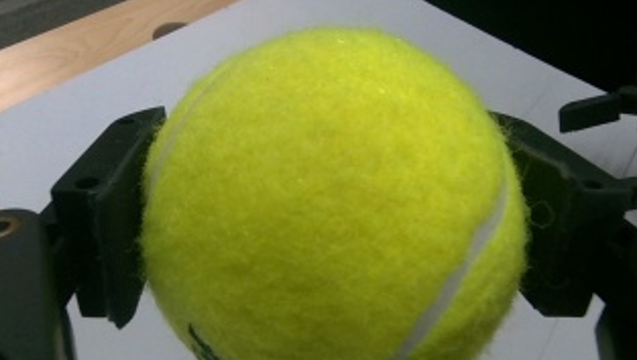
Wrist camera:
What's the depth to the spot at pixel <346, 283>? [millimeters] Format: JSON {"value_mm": 49}
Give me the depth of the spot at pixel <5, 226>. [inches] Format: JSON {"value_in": 2.8}
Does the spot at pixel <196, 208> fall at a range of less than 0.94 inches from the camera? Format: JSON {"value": false}
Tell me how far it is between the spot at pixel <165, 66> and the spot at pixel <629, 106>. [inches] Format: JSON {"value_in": 14.5}
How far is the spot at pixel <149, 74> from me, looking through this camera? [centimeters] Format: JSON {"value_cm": 37.1}
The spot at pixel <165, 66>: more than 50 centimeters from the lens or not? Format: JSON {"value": false}
